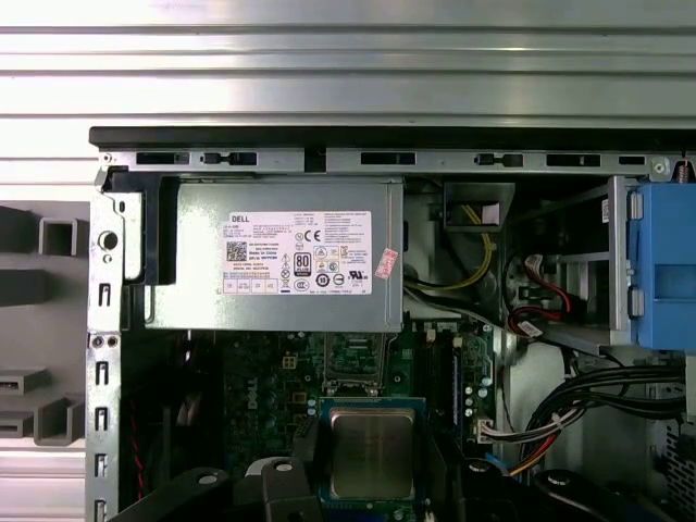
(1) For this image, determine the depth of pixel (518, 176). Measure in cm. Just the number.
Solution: 21.7
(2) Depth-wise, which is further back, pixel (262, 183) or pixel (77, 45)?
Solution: pixel (77, 45)
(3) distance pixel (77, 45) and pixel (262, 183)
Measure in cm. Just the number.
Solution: 30.3
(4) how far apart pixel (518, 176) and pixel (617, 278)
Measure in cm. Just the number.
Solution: 7.1
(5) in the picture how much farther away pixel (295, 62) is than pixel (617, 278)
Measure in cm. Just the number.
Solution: 16.9
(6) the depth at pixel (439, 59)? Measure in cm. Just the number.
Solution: 38.0
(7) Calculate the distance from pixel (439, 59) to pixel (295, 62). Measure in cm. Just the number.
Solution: 12.9
